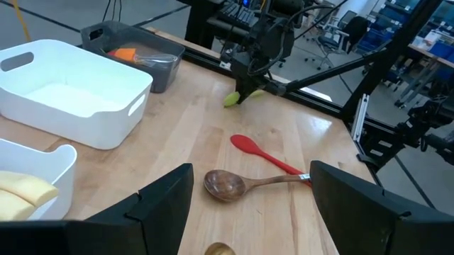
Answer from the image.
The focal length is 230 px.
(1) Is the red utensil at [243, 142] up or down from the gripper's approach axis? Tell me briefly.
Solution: You'd move down.
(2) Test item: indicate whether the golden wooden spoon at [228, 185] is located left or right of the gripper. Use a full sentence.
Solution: To grasp the golden wooden spoon at [228, 185], the jaws have to slide left.
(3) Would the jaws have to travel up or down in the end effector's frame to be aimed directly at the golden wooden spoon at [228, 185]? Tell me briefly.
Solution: Move down.
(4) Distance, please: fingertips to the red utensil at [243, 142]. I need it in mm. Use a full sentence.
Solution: The separation between the fingertips and the red utensil at [243, 142] measures 364 millimetres.
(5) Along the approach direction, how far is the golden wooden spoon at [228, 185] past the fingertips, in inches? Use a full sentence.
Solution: The golden wooden spoon at [228, 185] lies ahead of the gripper tips, along the gripper axis, by 7.8 inches.
